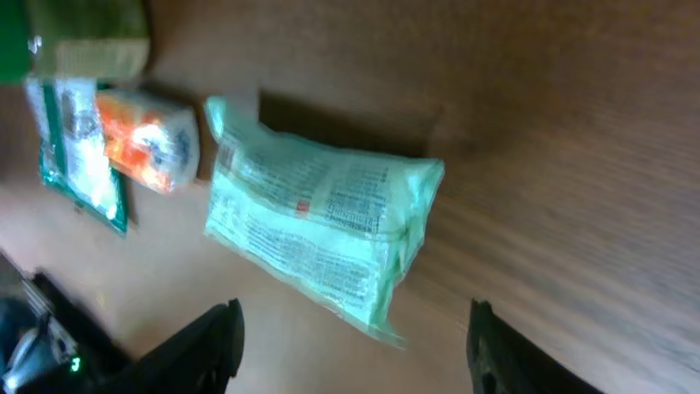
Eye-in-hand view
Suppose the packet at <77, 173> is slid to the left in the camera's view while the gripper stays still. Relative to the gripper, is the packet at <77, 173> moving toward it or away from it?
away from it
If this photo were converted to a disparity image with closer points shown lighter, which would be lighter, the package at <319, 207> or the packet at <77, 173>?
the package
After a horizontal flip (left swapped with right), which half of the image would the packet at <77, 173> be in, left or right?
right
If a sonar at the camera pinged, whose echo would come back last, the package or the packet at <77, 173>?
the packet
